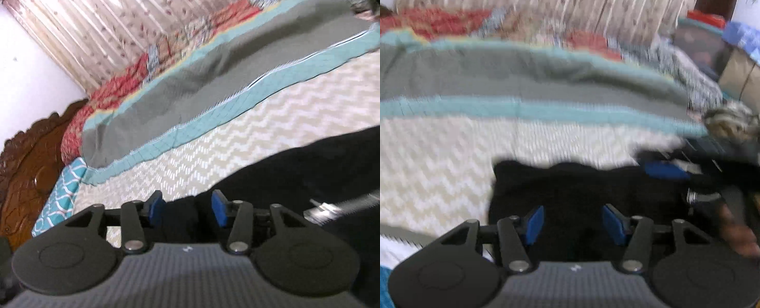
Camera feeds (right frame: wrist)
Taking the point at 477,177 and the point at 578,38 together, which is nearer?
the point at 477,177

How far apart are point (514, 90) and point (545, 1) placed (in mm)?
977

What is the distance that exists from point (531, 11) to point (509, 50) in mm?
792

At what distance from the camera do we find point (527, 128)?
0.39m

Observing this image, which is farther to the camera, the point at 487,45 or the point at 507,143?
the point at 487,45

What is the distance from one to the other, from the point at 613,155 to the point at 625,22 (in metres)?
1.34

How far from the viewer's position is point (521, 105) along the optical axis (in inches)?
18.04

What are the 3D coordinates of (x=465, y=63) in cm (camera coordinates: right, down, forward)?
(-33.8, -29.9, 50.5)

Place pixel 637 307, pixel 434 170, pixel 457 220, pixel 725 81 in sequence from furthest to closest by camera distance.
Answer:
pixel 725 81
pixel 434 170
pixel 457 220
pixel 637 307

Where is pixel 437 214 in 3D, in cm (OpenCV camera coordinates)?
(-17.0, 7.5, 19.5)

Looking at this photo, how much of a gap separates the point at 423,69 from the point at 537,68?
1.295 feet

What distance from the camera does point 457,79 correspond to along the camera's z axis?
0.48 m

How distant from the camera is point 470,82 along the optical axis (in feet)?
1.59

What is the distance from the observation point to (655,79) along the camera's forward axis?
696 mm

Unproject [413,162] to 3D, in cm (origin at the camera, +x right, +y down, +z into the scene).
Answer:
(-25.6, 1.0, 23.5)

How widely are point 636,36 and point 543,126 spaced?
1.37 meters

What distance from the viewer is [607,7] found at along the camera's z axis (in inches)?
42.35

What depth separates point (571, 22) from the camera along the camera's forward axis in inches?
44.73

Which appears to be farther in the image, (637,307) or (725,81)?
(725,81)

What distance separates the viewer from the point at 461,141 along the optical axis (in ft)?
1.01

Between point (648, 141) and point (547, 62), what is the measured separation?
404 millimetres

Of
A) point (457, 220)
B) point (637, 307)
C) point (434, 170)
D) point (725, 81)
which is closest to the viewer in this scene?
point (637, 307)

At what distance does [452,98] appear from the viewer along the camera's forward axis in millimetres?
416
